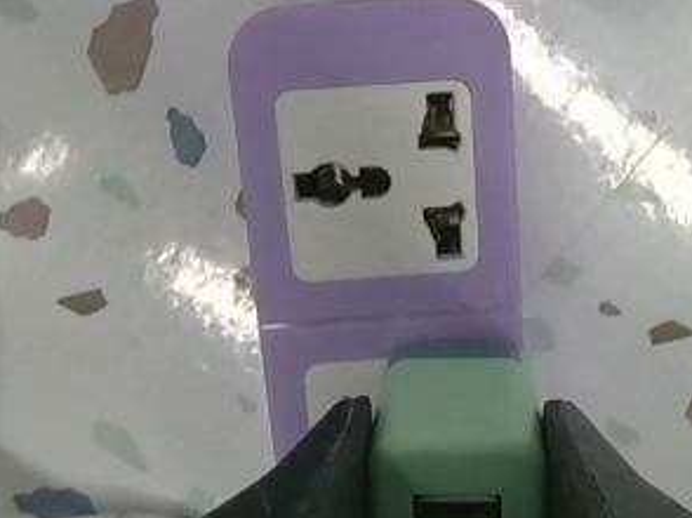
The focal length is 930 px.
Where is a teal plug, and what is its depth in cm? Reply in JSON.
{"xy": [455, 462], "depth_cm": 13.0}
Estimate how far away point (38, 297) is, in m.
0.195
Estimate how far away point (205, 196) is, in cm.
19.2
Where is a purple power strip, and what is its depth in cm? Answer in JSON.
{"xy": [344, 328], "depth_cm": 16.8}
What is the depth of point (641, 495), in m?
0.102
